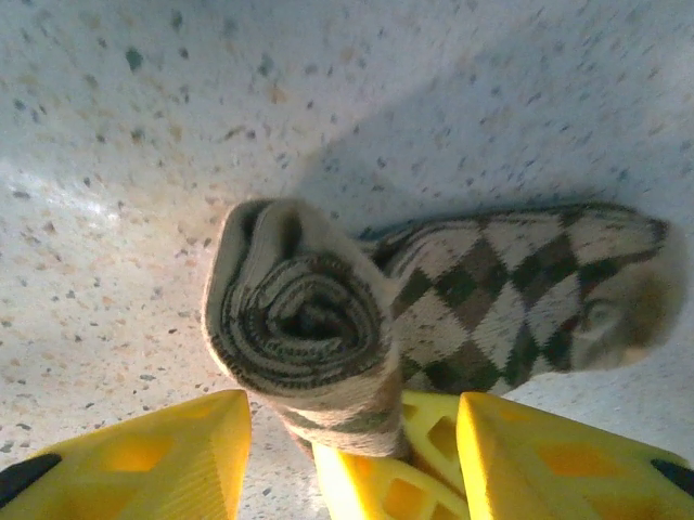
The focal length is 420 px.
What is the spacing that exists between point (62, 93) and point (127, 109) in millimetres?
12

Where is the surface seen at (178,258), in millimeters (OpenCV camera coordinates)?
(-46, 0, 114)

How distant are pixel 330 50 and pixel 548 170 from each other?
8.3 cm

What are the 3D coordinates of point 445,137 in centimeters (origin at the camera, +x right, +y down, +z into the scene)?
(2.8, -3.5, 11.9)

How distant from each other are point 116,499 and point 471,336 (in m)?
0.12

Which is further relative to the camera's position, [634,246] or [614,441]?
[634,246]

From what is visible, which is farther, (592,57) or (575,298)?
(575,298)

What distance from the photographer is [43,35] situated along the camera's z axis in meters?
0.08

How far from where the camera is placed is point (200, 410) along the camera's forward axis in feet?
0.26

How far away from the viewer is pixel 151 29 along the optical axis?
0.280 feet

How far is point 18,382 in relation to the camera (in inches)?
4.69

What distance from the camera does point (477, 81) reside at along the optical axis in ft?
0.37

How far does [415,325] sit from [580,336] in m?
0.08

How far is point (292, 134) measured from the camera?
10.6 centimetres

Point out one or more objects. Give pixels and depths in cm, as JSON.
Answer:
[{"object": "brown-and-beige argyle sock", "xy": [488, 294], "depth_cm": 14.2}]

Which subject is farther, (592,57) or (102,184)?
(592,57)

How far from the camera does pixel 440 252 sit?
0.13 m

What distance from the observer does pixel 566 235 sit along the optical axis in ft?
0.47
